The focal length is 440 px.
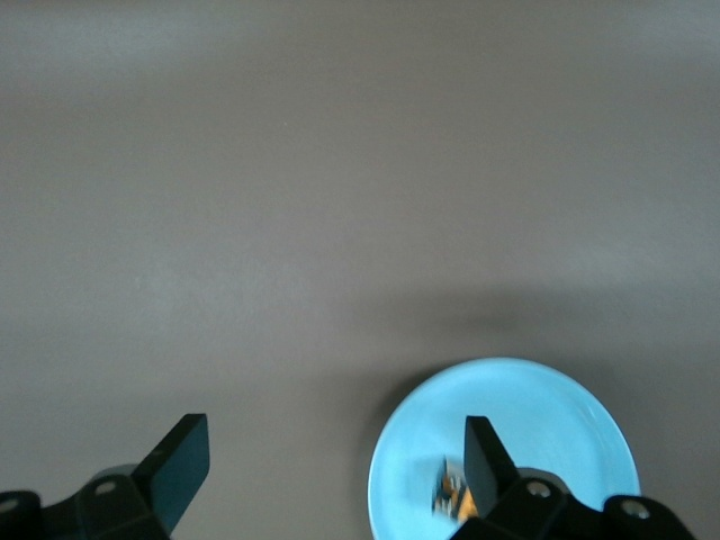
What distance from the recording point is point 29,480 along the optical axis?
0.326 meters

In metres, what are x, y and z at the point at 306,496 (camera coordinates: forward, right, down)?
(0.322, -0.042, 0.165)

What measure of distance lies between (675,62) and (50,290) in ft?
1.676

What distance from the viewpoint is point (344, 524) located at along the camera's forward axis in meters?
0.320

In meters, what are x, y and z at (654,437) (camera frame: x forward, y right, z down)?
(0.318, 0.214, 0.120)

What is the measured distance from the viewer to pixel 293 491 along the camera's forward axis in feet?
1.056

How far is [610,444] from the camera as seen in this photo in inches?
11.98

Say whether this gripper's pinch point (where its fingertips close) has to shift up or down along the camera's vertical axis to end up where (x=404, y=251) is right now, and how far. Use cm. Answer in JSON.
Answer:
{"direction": "up", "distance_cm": 8.0}

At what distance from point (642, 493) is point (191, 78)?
0.462 m

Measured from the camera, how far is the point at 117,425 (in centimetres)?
32.7

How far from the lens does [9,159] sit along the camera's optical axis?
0.338 meters

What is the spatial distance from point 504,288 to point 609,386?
10.6 cm

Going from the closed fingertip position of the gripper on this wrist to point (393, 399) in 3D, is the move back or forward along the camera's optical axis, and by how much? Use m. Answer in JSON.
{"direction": "forward", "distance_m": 0.160}

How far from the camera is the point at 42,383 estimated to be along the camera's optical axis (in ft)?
1.081

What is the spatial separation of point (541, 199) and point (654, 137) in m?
0.099

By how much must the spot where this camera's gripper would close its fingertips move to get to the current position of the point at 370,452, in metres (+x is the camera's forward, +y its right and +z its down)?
(0.158, 0.016, 0.070)

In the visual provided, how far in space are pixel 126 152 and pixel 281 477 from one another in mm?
276

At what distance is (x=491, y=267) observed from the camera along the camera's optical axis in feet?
1.072

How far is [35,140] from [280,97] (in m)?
0.196

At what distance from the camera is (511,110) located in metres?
0.332

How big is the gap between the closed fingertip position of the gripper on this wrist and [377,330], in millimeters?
165

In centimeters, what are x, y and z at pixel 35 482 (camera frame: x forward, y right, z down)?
(32.6, -24.7, 15.6)
